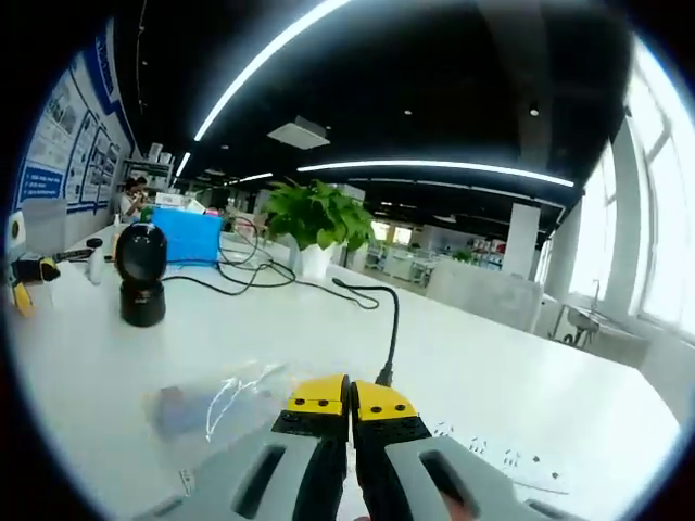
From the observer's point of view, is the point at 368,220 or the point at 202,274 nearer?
the point at 202,274

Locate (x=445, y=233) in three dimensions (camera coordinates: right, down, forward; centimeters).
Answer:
(190.8, -78.3, 491.7)

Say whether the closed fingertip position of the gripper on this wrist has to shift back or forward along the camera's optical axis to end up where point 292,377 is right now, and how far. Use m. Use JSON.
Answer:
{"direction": "forward", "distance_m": 0.104}

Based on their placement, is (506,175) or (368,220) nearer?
(368,220)

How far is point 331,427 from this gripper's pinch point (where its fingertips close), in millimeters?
67

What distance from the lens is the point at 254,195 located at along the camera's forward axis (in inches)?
207.50

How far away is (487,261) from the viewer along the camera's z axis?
4.639 metres

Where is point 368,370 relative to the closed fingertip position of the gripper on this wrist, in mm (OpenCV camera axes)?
(-1, 78, 154)

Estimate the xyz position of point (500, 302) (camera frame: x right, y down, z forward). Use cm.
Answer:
(49.1, 11.9, 70.3)

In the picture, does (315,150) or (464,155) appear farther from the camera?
(315,150)

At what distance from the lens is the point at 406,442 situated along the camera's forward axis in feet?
0.182

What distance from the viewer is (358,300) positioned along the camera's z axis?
0.595m

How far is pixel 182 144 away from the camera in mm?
4042

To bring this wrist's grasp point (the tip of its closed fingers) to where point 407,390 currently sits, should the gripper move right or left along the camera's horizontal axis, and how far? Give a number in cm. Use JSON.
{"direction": "right", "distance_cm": 4.6}

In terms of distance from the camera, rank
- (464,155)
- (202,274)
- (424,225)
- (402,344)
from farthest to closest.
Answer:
(424,225)
(464,155)
(202,274)
(402,344)

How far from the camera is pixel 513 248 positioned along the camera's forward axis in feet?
13.457

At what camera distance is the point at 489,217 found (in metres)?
4.627

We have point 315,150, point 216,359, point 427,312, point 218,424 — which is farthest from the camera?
point 315,150

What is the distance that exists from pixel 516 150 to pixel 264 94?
3.747 meters

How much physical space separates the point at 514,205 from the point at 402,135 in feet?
9.619

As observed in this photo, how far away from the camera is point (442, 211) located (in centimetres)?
509.0

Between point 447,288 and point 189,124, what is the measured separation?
5.563 m

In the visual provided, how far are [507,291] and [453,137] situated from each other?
117.25 inches

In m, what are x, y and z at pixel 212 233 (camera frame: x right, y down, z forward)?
(-0.416, -0.098, 0.545)

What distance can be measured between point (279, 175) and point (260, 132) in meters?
1.471

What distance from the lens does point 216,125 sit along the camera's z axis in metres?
3.363

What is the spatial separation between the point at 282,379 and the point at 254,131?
499.2cm
